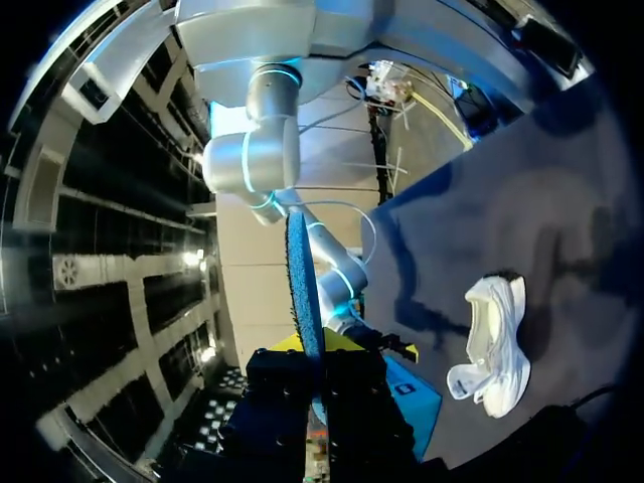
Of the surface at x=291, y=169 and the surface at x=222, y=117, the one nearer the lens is the surface at x=291, y=169.
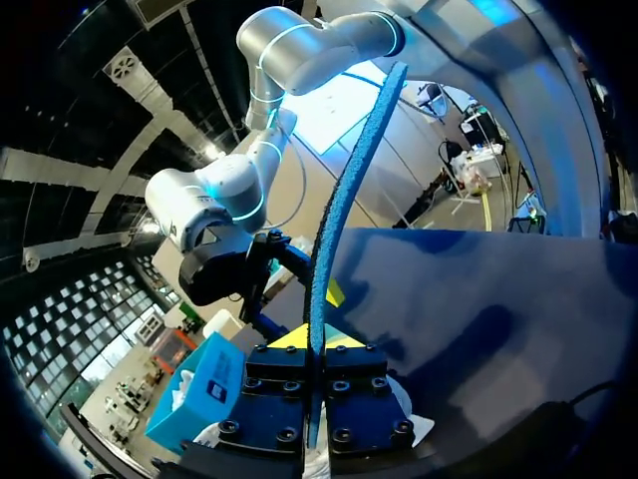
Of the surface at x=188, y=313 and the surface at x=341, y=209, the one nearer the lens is the surface at x=341, y=209.
